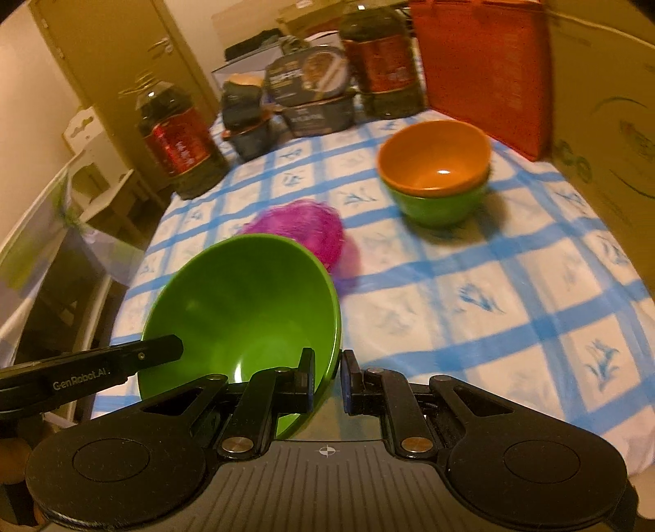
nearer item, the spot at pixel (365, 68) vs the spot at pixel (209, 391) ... the spot at pixel (209, 391)
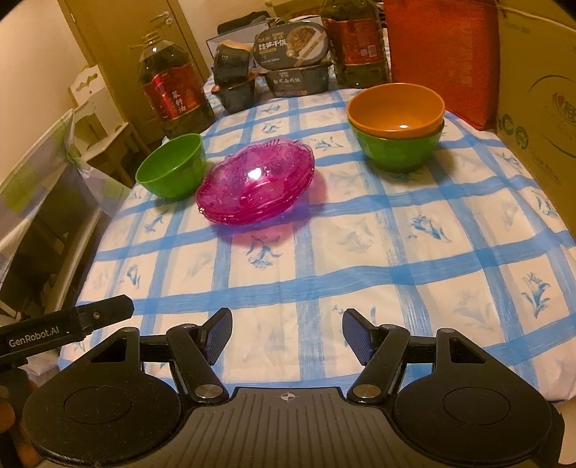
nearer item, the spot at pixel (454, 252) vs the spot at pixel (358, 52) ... the spot at pixel (454, 252)
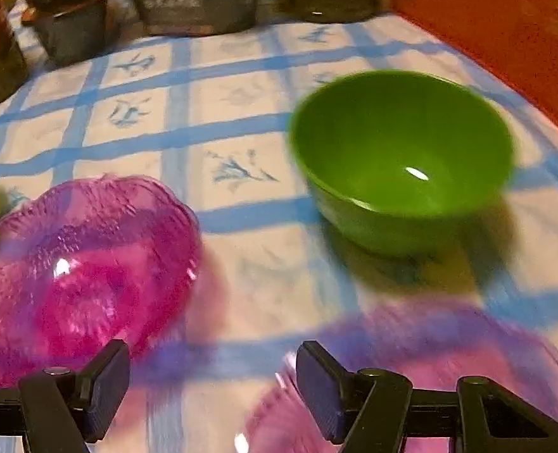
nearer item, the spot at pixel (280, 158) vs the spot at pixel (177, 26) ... the spot at pixel (280, 158)
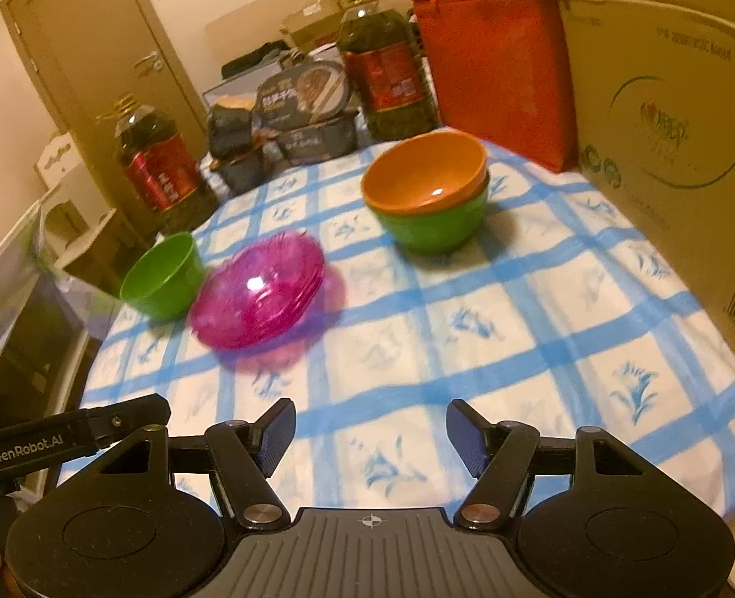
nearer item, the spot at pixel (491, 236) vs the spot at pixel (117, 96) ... the spot at pixel (491, 236)
